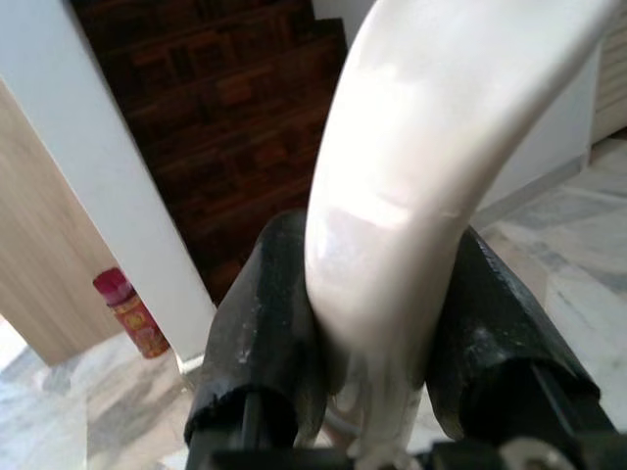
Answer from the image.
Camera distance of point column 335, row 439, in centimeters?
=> 7.8 cm
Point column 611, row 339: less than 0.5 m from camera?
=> No
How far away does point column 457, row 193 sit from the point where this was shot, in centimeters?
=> 8.4 cm
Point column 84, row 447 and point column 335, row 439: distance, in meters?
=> 1.206 m
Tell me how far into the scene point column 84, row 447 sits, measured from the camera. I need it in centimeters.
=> 100.0 cm
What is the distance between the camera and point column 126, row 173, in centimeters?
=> 82.4 cm
